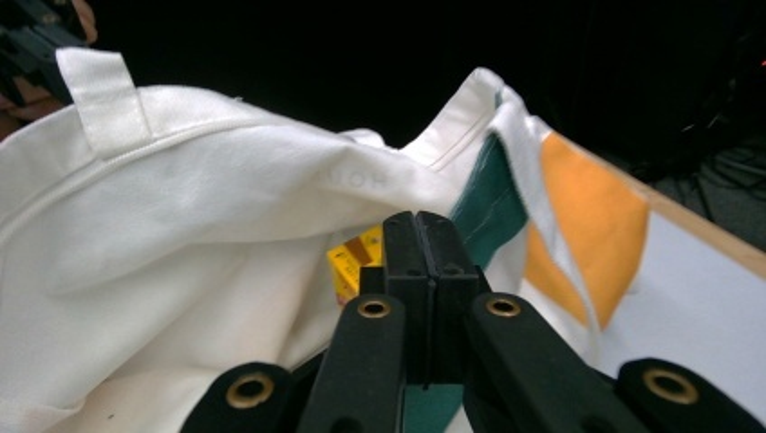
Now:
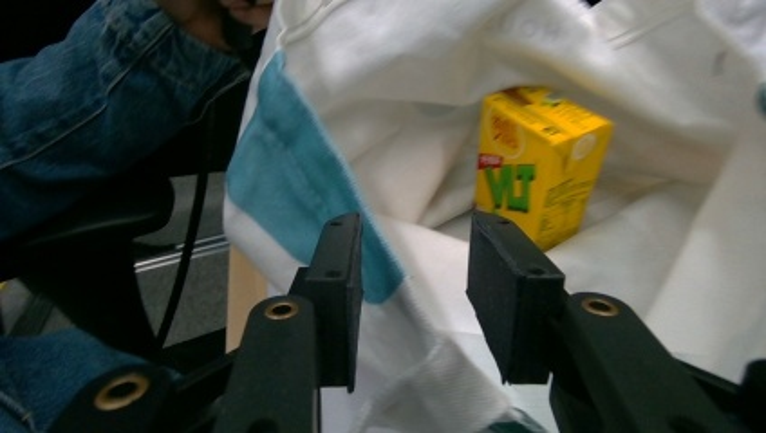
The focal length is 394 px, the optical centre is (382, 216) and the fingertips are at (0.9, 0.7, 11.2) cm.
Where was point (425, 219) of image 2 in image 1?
[288, 353]
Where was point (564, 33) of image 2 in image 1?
[391, 178]
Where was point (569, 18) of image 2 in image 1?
[392, 167]
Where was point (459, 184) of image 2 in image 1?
[320, 310]
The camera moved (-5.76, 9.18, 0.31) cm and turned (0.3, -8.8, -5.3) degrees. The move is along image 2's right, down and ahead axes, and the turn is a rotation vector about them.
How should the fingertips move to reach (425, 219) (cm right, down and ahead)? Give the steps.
In image 1: (288, 353)
Lens distortion: small
Corrected for the turn = (288, 353) rotated by (-0.3, 8.8, 5.3) degrees = (338, 345)
Shift in y = 345 - 219 = 126 px
Pixels from centre = 345 - 216 = 129 px
Depth = (focal length × move down - pixels from centre × move ahead) / shift = (394 × 9.18 - 129 × 0.31) / 126 = (3616.92 - 39.99) / 126 = 3576.93 / 126 = 28.4 cm
Right of the camera = (x - centre x) × depth / focal length = (425 - 382) × 28.4 / 394 = 3.1 cm
Down from the camera = (y - centre y) × depth / focal length = (219 - 216) × 28.4 / 394 = 0.2 cm
From the fingertips = (right, down, depth) - fingertips = (3.1, 0.2, 28.4) - (0.9, 0.7, 11.2) = (2.2, -0.5, 17.2) cm
Is that point where the fingertips would close? no
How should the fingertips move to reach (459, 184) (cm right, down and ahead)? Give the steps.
In image 1: (320, 310)
Lens distortion: small
Corrected for the turn = (320, 310) rotated by (-0.3, 8.8, 5.3) degrees = (373, 308)
Shift in y = 308 - 184 = 124 px
Pixels from centre = 308 - 216 = 92 px
Depth = (focal length × move down - pixels from centre × move ahead) / shift = (394 × 9.18 - 92 × 0.31) / 124 = (3616.92 - 28.52) / 124 = 3588.4 / 124 = 28.9 cm
Right of the camera = (x - centre x) × depth / focal length = (459 - 382) × 28.9 / 394 = 5.6 cm
Down from the camera = (y - centre y) × depth / focal length = (184 - 216) × 28.9 / 394 = -2.3 cm
From the fingertips = (right, down, depth) - fingertips = (5.6, -2.3, 28.9) - (0.9, 0.7, 11.2) = (4.7, -3.0, 17.7) cm
Is that point where the fingertips would close? no
